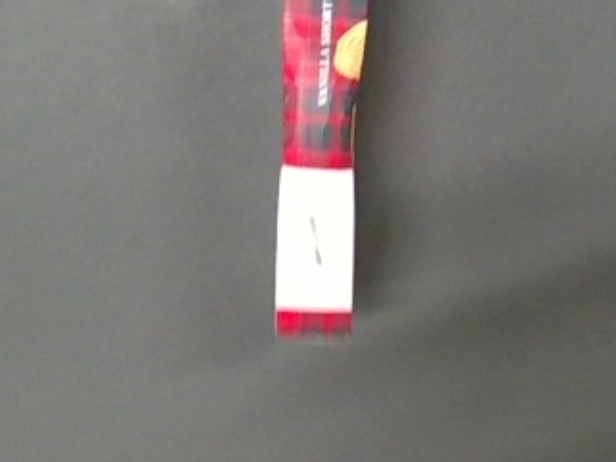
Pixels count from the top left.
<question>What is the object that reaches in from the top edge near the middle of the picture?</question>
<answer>It looks like a narrow box of vanilla shortbread cookies.</answer>
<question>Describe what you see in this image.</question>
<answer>A narrow red plaid package with a white panel, a partly visible vanilla label and a picture of a cookie extends down from the top edge over a plain dark grey surface.</answer>
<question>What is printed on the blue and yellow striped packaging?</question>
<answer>The packaging isn't blue and yellow striped; it has a red and dark plaid pattern.</answer>
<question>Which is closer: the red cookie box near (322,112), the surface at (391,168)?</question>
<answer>The red cookie box near (322,112)</answer>
